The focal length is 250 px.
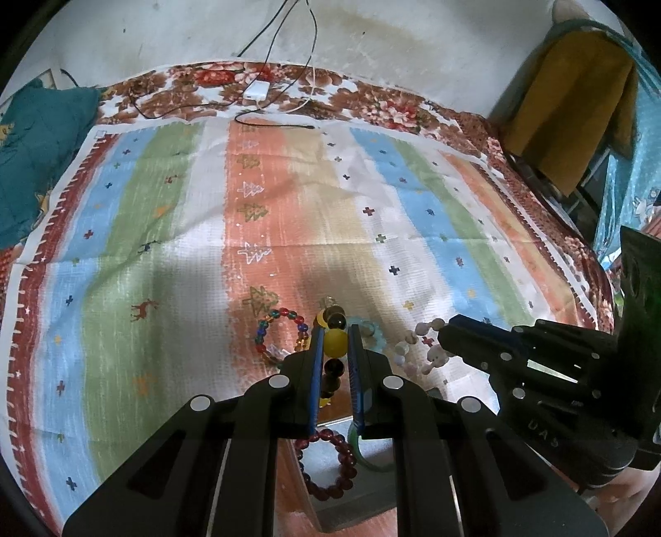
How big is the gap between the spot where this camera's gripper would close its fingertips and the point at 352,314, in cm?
17.3

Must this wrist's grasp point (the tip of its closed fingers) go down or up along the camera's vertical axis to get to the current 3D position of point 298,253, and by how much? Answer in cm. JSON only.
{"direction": "up", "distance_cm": 5.9}

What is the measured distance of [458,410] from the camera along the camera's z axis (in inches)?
2.39

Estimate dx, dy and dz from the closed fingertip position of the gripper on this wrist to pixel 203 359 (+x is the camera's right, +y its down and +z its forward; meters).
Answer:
(-0.131, 0.052, 0.088)

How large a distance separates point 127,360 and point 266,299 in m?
0.177

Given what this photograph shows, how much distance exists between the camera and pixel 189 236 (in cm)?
28.1

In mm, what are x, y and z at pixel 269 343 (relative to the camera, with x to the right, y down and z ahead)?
(-68, 73, 252)

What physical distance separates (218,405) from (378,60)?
3.633 feet

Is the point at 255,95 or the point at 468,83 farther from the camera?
the point at 468,83

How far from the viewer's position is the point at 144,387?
17.8cm

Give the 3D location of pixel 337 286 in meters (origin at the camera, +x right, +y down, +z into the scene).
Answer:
(0.003, 0.017, 0.319)

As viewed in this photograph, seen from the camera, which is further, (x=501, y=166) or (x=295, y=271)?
(x=501, y=166)

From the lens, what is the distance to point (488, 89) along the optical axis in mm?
860

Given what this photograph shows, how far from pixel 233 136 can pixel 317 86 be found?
43.6cm

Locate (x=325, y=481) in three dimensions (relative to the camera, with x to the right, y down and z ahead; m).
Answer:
(-0.009, 0.199, 0.182)

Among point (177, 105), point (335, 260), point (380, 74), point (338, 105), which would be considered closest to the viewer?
point (335, 260)

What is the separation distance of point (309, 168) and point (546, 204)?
1065mm

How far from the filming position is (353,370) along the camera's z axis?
8.7 cm

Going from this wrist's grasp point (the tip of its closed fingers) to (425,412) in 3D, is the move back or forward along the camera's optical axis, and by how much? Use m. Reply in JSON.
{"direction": "back", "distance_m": 0.069}

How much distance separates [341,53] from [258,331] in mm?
969

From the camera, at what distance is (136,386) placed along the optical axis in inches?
6.88

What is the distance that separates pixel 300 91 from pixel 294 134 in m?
0.298

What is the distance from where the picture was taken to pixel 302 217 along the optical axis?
368 millimetres

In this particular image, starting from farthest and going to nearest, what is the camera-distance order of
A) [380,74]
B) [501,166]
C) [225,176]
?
[501,166], [380,74], [225,176]

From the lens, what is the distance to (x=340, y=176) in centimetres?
46.2

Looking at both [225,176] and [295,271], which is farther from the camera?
[225,176]

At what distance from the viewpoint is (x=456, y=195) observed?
576 millimetres
